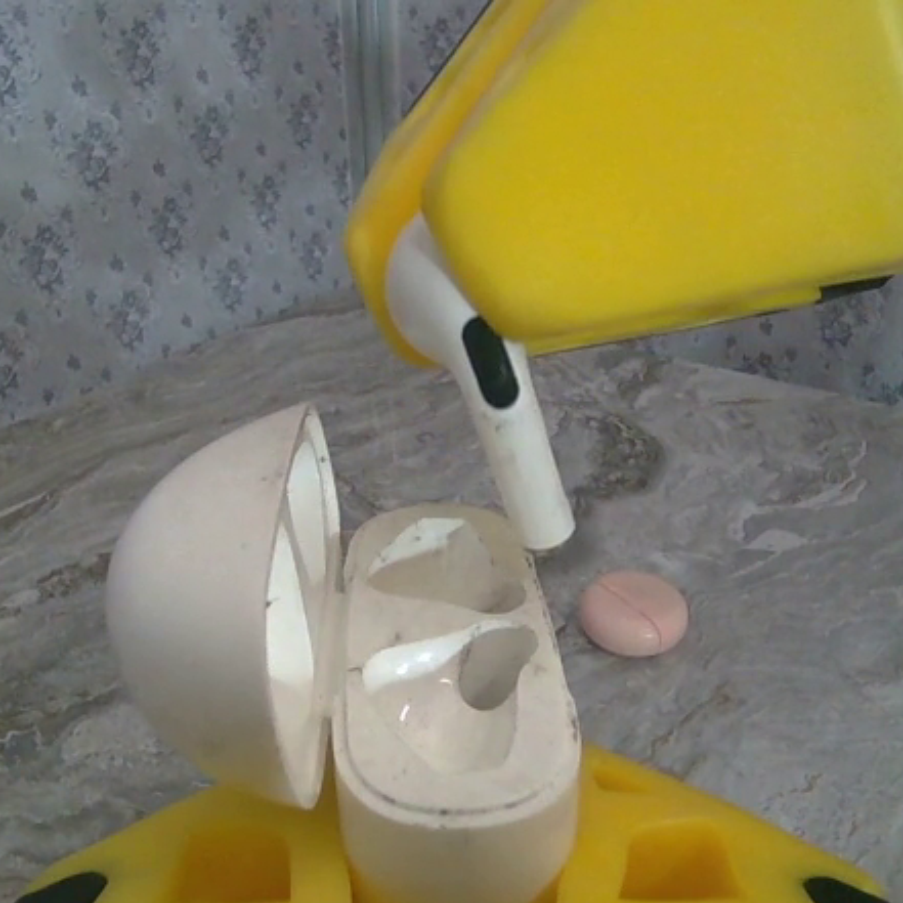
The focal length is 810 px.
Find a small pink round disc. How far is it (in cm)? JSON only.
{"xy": [631, 613], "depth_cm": 36.6}
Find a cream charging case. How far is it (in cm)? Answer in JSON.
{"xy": [451, 789], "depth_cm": 5.9}
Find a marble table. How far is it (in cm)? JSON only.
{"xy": [881, 594], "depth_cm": 40.6}
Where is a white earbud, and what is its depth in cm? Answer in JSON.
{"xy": [506, 420], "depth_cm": 7.8}
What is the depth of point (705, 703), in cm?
34.5
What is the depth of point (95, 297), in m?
0.638
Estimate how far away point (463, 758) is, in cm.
6.6
